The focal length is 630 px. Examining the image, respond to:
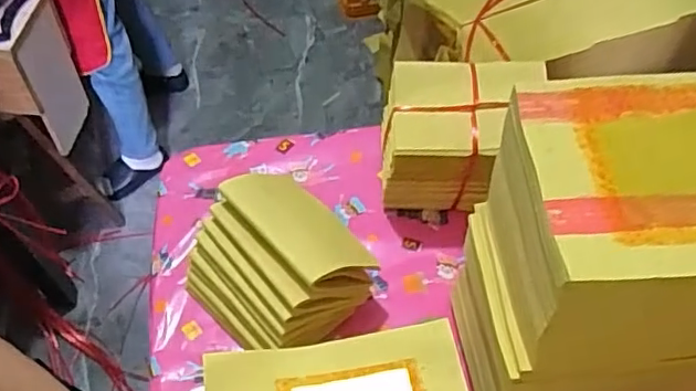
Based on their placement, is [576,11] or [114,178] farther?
[114,178]

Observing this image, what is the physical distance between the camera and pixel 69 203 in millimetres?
1552

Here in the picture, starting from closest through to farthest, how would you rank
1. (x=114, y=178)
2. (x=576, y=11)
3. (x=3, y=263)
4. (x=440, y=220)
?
(x=440, y=220) → (x=576, y=11) → (x=3, y=263) → (x=114, y=178)

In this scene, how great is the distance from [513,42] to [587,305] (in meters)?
0.61

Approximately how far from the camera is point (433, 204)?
75.4cm

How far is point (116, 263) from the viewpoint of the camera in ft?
5.16

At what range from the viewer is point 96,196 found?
5.115 ft

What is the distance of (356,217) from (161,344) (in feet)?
0.91

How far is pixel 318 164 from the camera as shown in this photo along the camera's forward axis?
0.81 metres

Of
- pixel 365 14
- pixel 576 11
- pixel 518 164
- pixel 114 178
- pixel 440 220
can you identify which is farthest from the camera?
pixel 365 14

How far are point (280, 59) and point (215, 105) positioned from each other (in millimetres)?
238

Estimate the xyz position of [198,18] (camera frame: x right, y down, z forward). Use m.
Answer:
(-0.487, -0.560, 2.054)

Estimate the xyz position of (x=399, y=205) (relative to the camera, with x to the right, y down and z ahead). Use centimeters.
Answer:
(5.8, 1.5, 76.4)

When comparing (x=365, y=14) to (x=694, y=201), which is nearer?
(x=694, y=201)

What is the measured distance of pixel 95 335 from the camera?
4.781ft

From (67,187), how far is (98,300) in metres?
0.29

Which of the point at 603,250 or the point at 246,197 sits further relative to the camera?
the point at 246,197

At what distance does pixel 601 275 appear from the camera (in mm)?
385

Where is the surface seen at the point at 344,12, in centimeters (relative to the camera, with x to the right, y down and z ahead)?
(-2.2, -53.7, 196.7)

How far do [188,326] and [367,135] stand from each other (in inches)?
13.04

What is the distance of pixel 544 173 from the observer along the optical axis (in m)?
0.43

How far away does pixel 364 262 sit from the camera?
0.62 metres

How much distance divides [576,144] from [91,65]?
1.27 metres
